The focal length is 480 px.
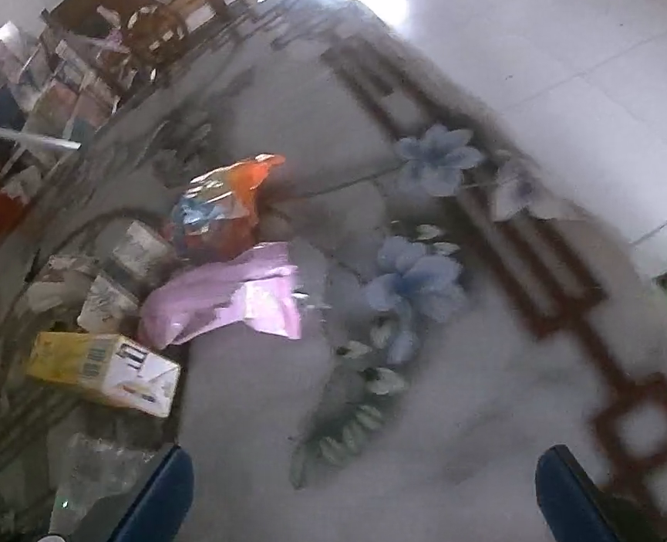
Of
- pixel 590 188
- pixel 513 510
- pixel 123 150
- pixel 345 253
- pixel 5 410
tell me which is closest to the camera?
pixel 513 510

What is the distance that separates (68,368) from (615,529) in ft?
1.019

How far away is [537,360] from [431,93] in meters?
0.218

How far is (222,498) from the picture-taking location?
244mm

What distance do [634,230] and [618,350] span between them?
0.981m

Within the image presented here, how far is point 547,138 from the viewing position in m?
1.214

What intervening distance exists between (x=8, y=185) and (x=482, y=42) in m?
1.612

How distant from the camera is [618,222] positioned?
993 millimetres

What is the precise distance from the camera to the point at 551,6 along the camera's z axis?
1.529 meters

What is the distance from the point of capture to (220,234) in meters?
0.289

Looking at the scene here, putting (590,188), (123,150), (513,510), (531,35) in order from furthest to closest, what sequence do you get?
(531,35) → (590,188) → (123,150) → (513,510)

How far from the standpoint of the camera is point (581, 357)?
193mm

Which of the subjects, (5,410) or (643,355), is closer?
(643,355)

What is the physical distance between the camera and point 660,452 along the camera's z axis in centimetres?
15.3

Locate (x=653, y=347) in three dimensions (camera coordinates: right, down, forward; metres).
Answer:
(0.144, 0.031, 0.177)

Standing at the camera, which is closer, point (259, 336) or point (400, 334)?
point (400, 334)

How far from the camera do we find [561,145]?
3.877 feet

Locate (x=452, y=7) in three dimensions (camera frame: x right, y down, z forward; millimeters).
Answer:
(490, -1164, 1798)

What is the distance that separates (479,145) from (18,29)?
1943mm

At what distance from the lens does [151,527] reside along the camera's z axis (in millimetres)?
83

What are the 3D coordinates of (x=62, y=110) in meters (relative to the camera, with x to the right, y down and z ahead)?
(-0.830, -0.510, 1.229)

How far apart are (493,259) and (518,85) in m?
1.381

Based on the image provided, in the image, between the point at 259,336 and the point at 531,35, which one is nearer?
the point at 259,336
